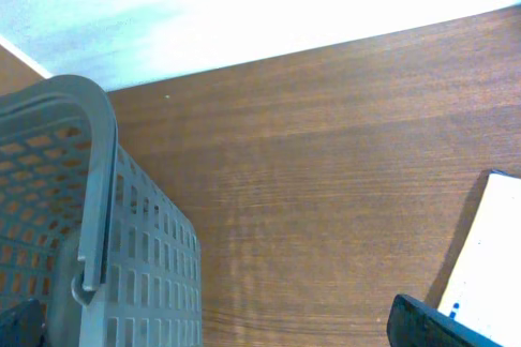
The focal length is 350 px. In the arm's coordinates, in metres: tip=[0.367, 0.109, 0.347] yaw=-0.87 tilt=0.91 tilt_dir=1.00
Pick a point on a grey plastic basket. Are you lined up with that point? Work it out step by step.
Grey plastic basket: pixel (15, 192)
Going straight down, the gripper lands at: (328, 333)
Error right in the image ≈ -0.330 m
Error up in the image ≈ 0.154 m
Image right, in the arm's axes = (cos(yaw), sin(yaw)) = (cos(-0.87), sin(-0.87)) = (0.645, -0.764)
Image up, in the arm's axes = (-sin(yaw), cos(yaw)) = (0.764, 0.645)
Move = error right × image right + error up × image up = -0.330 × (0.645, -0.764) + 0.154 × (0.764, 0.645) = (-0.095, 0.351) m
New position = tip + move = (0.367, 0.109) + (-0.095, 0.351) = (0.272, 0.460) m
Length of the move = √((-0.095)² + 0.351²) = 0.364 m
Lined up (within 0.02 m)? 0.364 ≥ 0.02, so no
